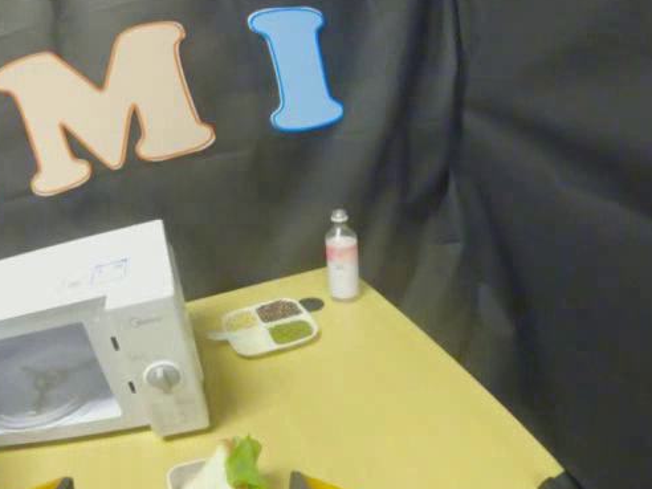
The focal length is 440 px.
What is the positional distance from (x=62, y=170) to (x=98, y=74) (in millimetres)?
215

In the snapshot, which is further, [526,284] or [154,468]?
[526,284]

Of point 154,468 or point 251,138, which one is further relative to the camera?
point 251,138

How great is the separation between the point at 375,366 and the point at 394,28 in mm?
767

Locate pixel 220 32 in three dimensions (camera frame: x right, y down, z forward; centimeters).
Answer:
(-14.9, -45.2, 68.4)

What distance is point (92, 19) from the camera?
581mm

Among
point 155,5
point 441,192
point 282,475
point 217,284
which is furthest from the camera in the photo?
point 441,192

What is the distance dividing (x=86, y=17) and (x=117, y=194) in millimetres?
400

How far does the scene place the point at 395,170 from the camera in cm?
94.5

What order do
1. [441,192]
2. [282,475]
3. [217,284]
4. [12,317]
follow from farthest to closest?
[441,192], [217,284], [282,475], [12,317]

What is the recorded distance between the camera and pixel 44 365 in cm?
56.5

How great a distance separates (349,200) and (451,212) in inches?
11.60

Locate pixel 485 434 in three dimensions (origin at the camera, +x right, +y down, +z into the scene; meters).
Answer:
(0.232, 0.256, 0.482)

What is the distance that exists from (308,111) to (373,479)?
2.355 feet

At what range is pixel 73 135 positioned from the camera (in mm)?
640

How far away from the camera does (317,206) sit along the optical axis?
2.952 feet

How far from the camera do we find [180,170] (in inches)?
29.72

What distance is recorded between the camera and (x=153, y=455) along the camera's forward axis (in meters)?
0.464

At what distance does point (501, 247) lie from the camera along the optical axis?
0.975 metres

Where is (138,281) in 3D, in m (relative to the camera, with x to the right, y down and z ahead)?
(-0.213, 0.046, 0.449)

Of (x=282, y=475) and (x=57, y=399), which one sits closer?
(x=282, y=475)

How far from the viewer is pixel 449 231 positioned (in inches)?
41.37

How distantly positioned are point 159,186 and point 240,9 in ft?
1.410
